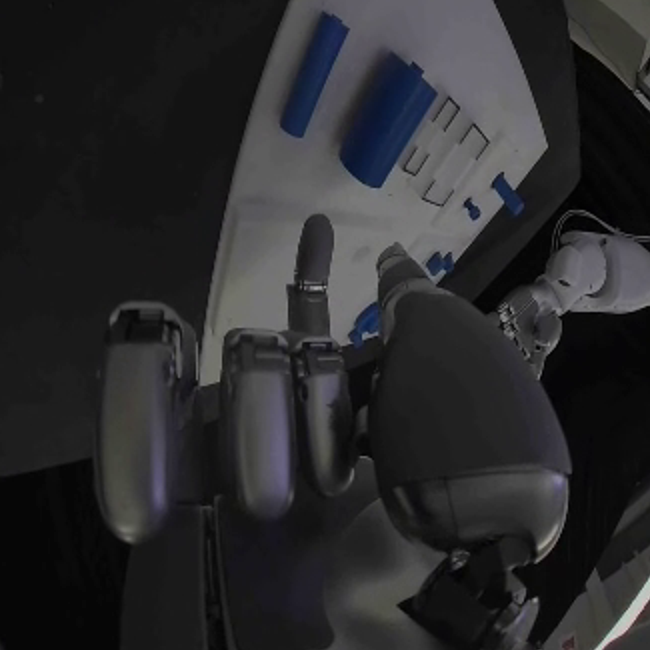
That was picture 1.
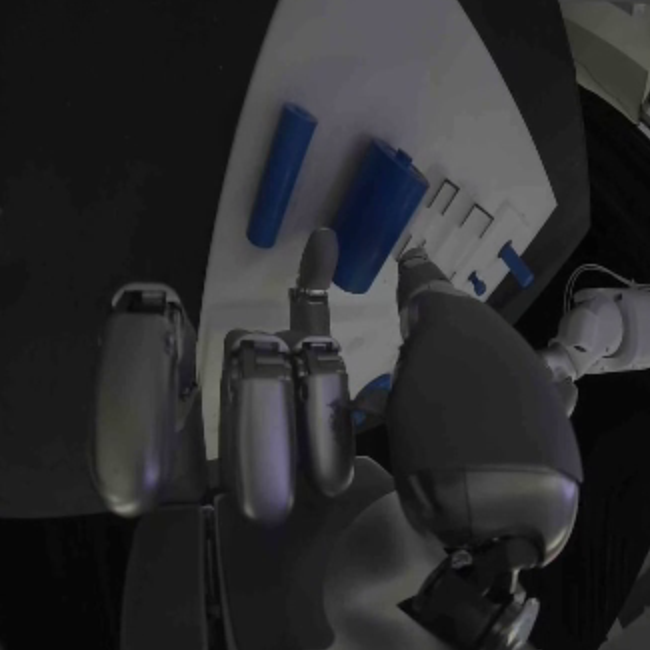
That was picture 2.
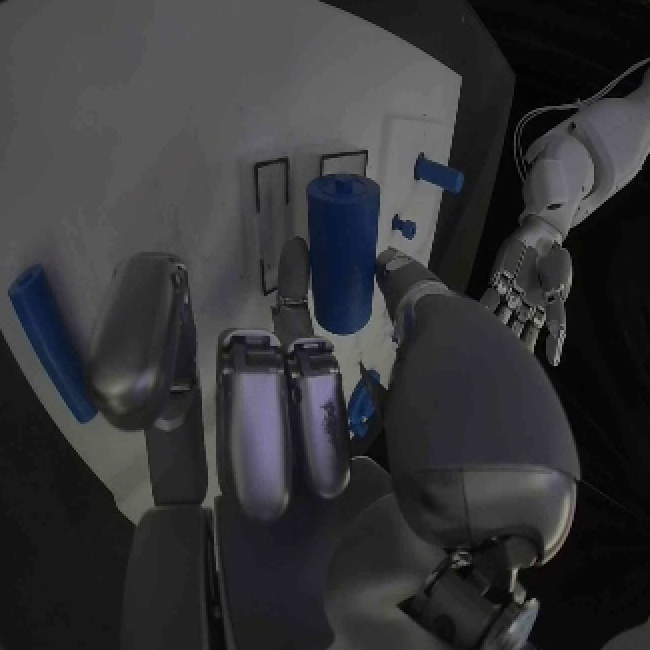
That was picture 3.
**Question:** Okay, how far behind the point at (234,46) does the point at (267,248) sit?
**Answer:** 4.5 centimeters

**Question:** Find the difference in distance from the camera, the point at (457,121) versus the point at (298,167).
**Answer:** 13.9 centimeters

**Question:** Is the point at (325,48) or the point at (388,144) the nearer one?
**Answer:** The point at (325,48)

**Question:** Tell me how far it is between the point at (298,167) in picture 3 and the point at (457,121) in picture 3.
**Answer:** 26.0 centimeters

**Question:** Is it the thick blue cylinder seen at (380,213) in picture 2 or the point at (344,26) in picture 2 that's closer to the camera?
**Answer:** The point at (344,26) in picture 2

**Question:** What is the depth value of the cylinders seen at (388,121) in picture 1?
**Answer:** 12.5 centimeters

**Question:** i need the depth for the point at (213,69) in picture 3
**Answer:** 8.6 centimeters

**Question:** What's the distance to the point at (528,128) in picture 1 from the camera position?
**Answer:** 22.3 centimeters

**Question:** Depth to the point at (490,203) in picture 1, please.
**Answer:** 30.6 centimeters

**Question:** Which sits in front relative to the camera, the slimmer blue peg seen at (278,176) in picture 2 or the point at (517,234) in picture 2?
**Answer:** The slimmer blue peg seen at (278,176) in picture 2

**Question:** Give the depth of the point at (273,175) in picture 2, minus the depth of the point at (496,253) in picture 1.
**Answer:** -39.5 centimeters

